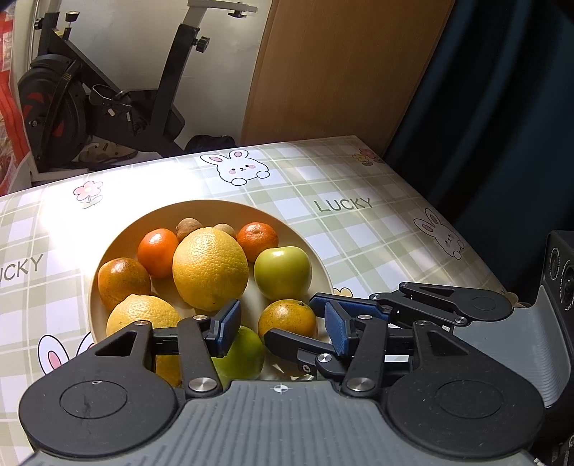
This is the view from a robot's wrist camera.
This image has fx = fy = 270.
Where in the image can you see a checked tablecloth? (359, 244)
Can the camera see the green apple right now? yes
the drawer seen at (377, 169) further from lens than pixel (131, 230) no drawer visible
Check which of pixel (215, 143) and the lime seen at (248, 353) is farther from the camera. pixel (215, 143)
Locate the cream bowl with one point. (108, 251)
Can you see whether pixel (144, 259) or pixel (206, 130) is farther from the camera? pixel (206, 130)
